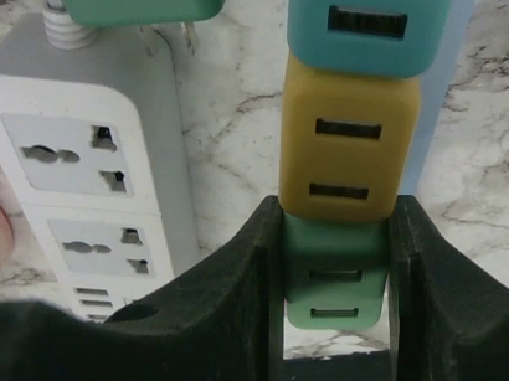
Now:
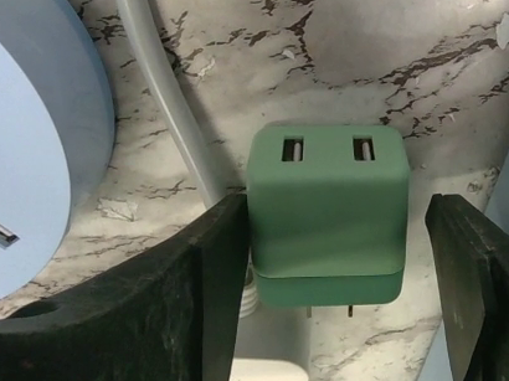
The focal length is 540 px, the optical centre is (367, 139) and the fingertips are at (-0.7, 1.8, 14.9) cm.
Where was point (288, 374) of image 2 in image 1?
[116, 104]
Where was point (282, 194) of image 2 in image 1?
out of view
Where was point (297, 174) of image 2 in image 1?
out of view
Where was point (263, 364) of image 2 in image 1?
[83, 89]
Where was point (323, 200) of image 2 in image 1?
out of view
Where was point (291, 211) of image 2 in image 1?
out of view
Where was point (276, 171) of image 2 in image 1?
out of view
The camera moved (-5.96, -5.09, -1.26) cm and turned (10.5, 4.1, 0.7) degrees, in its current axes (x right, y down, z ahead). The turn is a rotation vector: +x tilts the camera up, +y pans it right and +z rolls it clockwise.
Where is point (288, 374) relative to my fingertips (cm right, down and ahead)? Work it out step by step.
Match in image 1: (116, 104)
Lens distortion: small
With the camera's turn undone = (116, 104) rotated by (-10.5, -4.1, -0.7) degrees = (66, 207)
Shift in x = 66 − 288 = -222 px
Pixels from centre = 66 − 367 = -301 px
Depth = (focal length × move right − pixels from centre × move ahead) / shift = (540 × (-5.96) − (-301) × (-1.26)) / (-222) = (-3218.4 − 379.26) / (-222) = -3597.66 / (-222) = 16.2 cm
Right of the camera = (x − centre x) × depth / focal length = (288 − 367) × 16.2 / 540 = -2.4 cm
Down from the camera = (y − centre y) × depth / focal length = (374 − 139) × 16.2 / 540 = 7.0 cm
From the fingertips = (right, down, depth) − fingertips = (-2.4, 7.0, 16.2) − (-0.7, 1.8, 14.9) = (-1.7, 5.2, 1.3) cm
If I closed now, would that point be between the fingertips? no
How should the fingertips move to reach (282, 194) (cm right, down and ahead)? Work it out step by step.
Match in image 1: out of view, so can't triangulate
Estimated depth ≈ 13.1 cm
Right of the camera = (x − centre x) × depth / focal length = (282 − 367) × 13.1 / 540 = -2.1 cm
Down from the camera = (y − centre y) × depth / focal length = (194 − 139) × 13.1 / 540 = 1.3 cm
From the fingertips = (right, down, depth) − fingertips = (-2.1, 1.3, 13.1) − (-0.7, 1.8, 14.9) = (-1.4, -0.5, -1.8) cm
If I closed now, would that point be between the fingertips? maybe
